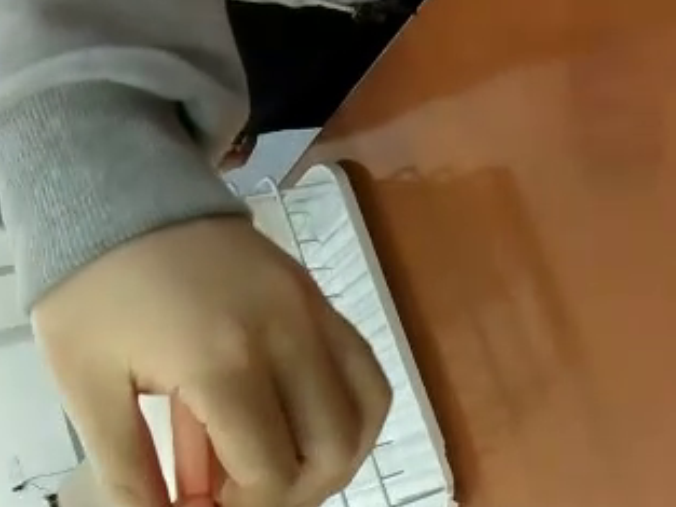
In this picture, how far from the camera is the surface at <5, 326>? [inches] I'd say 198.0 in.
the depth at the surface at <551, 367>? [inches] Depth: 19.5 in.
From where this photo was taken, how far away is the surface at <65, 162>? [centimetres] The camera is 27.0 cm from the surface at <65, 162>.
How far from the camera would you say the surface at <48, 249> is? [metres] Depth: 0.265 m.
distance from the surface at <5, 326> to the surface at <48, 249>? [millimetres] Around 5258 mm.
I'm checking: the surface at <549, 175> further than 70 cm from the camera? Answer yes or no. No.
